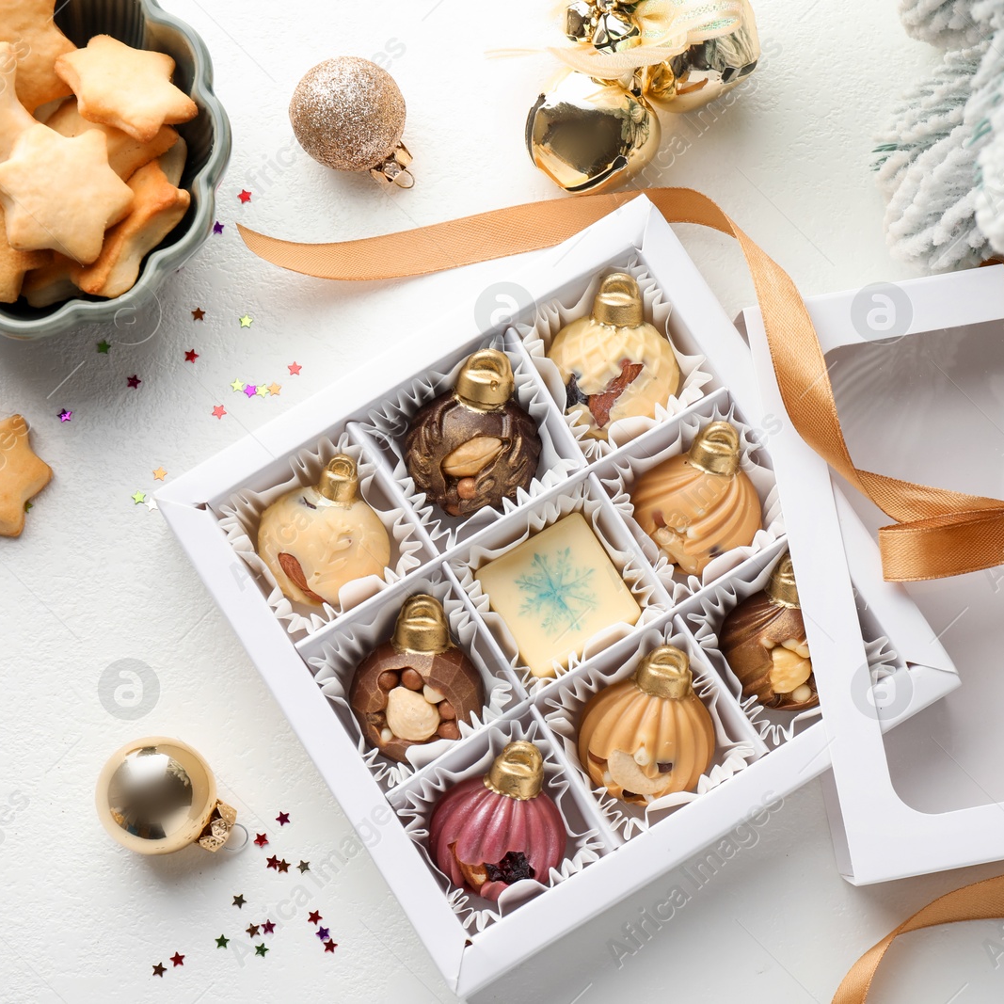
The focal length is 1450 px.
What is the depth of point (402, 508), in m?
0.36
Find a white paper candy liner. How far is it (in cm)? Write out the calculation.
Pixel: (613, 547)
Edge pixels: (465, 590), (664, 569)
Size in pixels = √((664 − 465)² + (590 − 569)²) = 200 px
Actual size ≈ 5.2 cm
Depth = focal length × actual size / size in pixels = 1450 × 5.2 / 200 = 37.7 cm
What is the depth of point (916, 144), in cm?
34.6
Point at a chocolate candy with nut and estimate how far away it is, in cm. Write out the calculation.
Pixel: (415, 684)
Edge pixels: (390, 757), (440, 604)
Size in pixels = √((440 − 390)² + (757 − 604)²) = 161 px
Actual size ≈ 4.0 cm
Depth = focal length × actual size / size in pixels = 1450 × 4.0 / 161 = 36.0 cm
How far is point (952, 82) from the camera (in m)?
0.34
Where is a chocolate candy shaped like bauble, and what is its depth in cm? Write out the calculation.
Pixel: (615, 358)
Edge pixels: (603, 438), (616, 273)
Size in pixels = √((616 − 603)² + (438 − 273)²) = 166 px
Actual size ≈ 4.2 cm
Depth = focal length × actual size / size in pixels = 1450 × 4.2 / 166 = 36.7 cm
